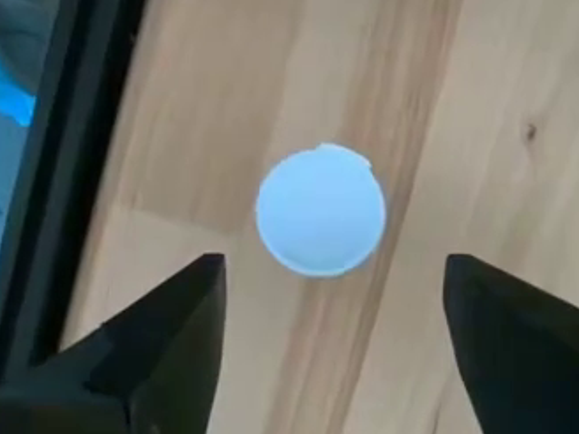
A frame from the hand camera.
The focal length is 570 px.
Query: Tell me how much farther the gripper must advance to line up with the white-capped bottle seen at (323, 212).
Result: 0.9 cm
